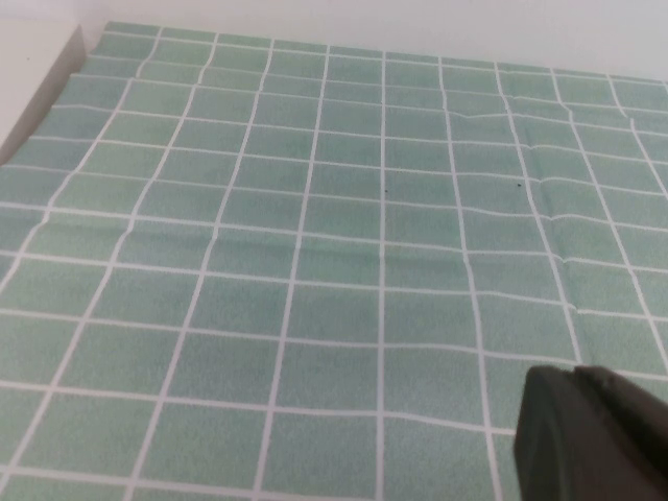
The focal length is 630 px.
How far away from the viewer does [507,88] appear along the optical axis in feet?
1.882

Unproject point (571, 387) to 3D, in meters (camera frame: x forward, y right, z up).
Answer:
(0.103, 0.039, -0.021)

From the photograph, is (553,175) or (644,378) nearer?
(644,378)

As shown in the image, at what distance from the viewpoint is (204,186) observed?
436mm

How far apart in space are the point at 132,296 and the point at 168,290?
0.020m

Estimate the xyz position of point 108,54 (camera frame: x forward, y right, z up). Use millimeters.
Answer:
(593, -204, 189)

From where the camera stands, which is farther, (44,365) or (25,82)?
(25,82)

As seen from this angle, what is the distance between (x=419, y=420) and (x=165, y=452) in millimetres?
119

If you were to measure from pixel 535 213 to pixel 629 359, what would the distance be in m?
0.129

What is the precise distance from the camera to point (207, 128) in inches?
19.52

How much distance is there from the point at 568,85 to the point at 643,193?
0.166 m

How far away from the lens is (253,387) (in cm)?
31.3

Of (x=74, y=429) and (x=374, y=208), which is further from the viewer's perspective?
(x=374, y=208)

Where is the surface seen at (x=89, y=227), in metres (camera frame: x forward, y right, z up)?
(0.397, -0.149, 0.020)

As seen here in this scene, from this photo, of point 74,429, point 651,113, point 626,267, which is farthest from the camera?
point 651,113

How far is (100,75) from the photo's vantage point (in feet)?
1.837

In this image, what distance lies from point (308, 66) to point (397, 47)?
0.100 m

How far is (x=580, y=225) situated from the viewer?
0.429m

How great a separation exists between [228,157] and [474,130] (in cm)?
20.1

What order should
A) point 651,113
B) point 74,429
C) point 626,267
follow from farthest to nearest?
point 651,113
point 626,267
point 74,429

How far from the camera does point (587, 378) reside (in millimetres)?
109

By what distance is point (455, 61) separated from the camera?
61.5 centimetres

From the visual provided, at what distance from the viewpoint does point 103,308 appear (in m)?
0.347
